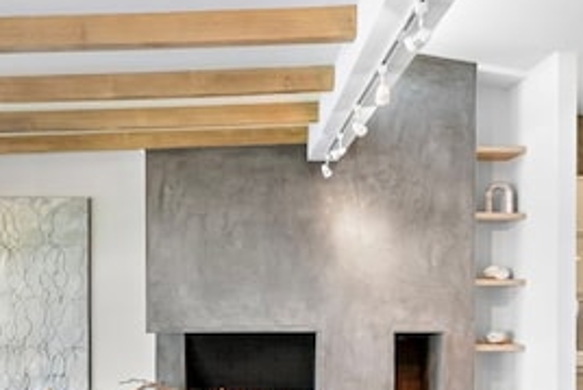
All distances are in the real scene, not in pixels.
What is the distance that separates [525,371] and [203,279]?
241 cm

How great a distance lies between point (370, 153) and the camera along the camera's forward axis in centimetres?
570

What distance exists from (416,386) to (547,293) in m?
1.36

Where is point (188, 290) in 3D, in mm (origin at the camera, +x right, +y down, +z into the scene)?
(-752, 699, 5505)

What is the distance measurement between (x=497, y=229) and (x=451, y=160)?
74cm

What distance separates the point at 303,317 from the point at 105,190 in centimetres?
210

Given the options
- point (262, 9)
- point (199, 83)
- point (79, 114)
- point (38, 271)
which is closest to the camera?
point (262, 9)

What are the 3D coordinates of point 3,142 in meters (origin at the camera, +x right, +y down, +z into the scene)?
(-2.19, -0.38, 5.83)

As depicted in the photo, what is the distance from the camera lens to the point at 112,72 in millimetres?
4301

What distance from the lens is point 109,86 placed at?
14.0ft

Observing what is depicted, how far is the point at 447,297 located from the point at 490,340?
48cm

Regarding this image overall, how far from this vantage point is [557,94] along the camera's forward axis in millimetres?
5224

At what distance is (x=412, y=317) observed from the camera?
5.55 metres

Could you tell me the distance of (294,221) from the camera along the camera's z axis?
5.63 m

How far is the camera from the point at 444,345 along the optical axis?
5.53 meters

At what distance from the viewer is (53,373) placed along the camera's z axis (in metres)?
6.15

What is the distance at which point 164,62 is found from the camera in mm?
4182

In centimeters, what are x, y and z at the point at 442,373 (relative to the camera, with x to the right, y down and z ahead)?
(109, 130, 551)

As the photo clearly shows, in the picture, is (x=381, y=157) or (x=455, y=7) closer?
(x=455, y=7)

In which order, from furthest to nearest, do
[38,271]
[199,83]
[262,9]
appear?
[38,271] > [199,83] > [262,9]

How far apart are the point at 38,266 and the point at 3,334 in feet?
2.06

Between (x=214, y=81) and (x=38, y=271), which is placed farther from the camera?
(x=38, y=271)

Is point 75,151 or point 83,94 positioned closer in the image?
point 83,94
